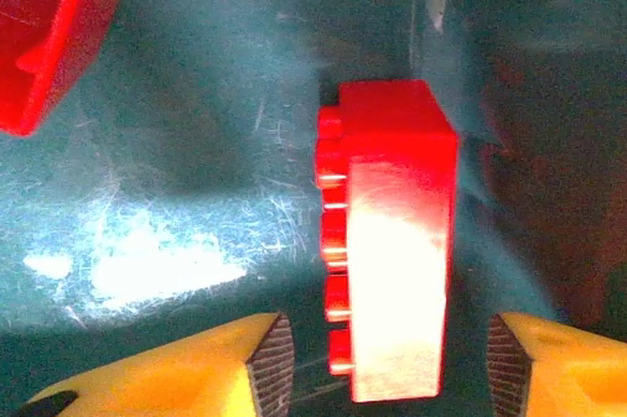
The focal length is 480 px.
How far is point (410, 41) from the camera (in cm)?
10.3
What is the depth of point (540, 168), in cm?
8.7
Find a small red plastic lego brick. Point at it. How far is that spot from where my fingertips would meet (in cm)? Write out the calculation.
Where the fingertips would meet: at (390, 335), depth ≈ 9.4 cm
Small red plastic lego brick: at (385, 151), depth ≈ 8.0 cm
Forward = object depth - fingertip depth = 8.0 - 9.4 = -1.4 cm
Right of the fingertips ≈ -0.1 cm
Down from the fingertips ≈ -3.6 cm
Distance = √(forward² + right² + down²) = √((-1.4)² + (-0.1)² + (-3.6)²) = 3.9 cm
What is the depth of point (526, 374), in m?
0.071
